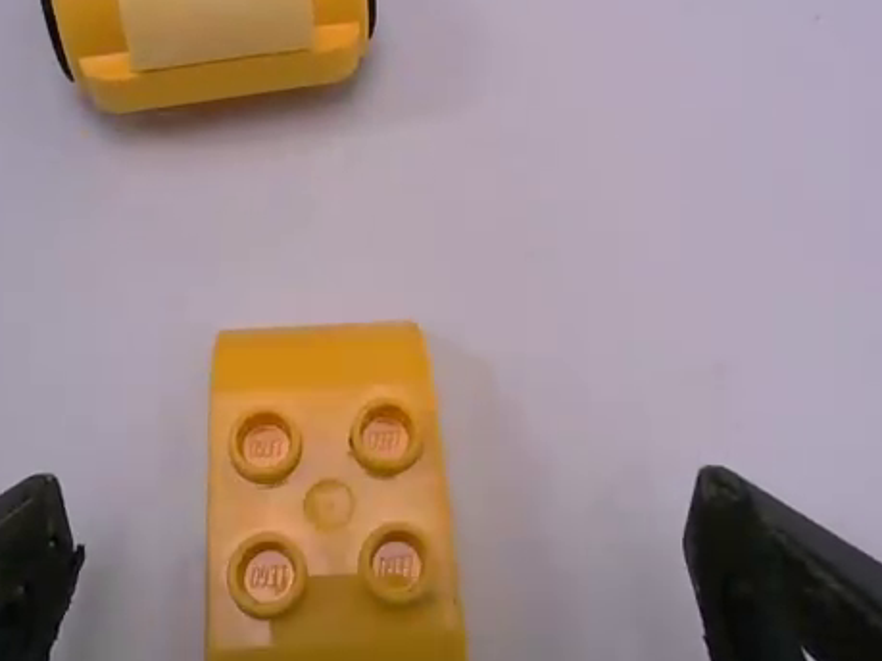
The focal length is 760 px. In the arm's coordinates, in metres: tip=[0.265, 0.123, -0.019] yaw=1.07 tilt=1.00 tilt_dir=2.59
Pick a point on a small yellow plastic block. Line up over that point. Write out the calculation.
Small yellow plastic block: pixel (331, 571)
Going straight down, the gripper lands at: (380, 515)
Error right in the picture ~ -0.006 m
Error up in the picture ~ -0.006 m
Picture right, in the arm's axes = (cos(yaw), sin(yaw)) = (cos(1.07), sin(1.07)) = (0.480, 0.877)
Picture up, in the arm's axes = (-sin(yaw), cos(yaw)) = (-0.877, 0.480)
Move = error right * picture right + error up * picture up = -0.006 * (0.480, 0.877) + (-0.006) * (-0.877, 0.480) = (0.002, -0.008) m
Target = tip + move = (0.265, 0.123) + (0.002, -0.008) = (0.267, 0.115) m
Distance to move = sqrt(0.002**2 + (-0.008)**2) = 0.008 m
Already lined up (within 0.02 m)? 0.008 < 0.02, so yes
